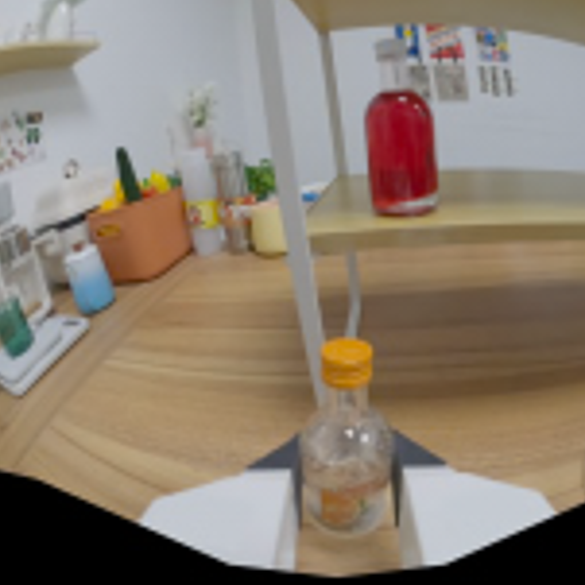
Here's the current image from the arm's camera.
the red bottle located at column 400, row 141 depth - 15.0 cm.
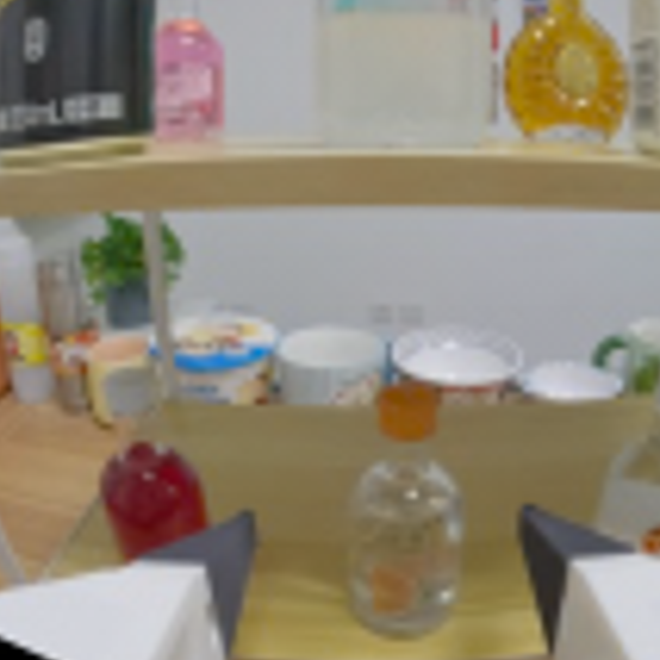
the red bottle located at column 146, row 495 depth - 17.4 cm.
